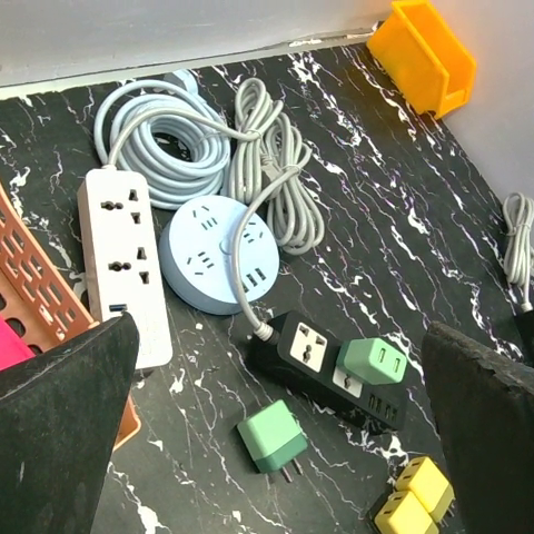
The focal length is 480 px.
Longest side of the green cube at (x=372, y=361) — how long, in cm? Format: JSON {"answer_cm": 5.7}
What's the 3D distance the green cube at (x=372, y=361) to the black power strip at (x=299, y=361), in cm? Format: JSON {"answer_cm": 6.0}
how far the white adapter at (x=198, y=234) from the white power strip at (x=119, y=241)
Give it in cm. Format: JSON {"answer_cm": 7.6}
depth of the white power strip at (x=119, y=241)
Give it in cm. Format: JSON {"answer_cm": 36.6}
